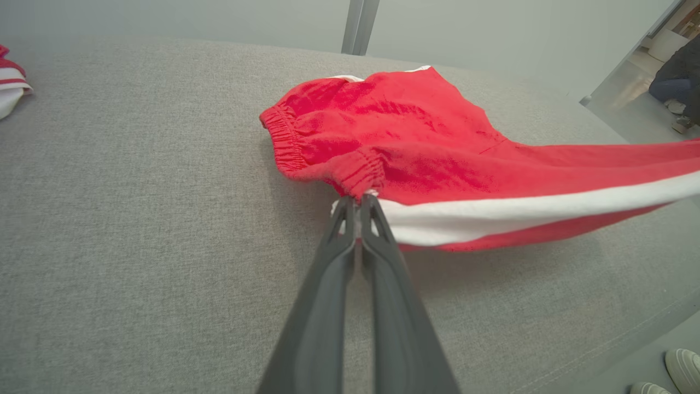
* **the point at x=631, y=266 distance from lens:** 28.5 centimetres
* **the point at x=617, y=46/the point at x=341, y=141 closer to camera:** The point at x=341, y=141
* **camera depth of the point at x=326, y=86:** 27.9 centimetres
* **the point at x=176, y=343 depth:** 15.0 centimetres
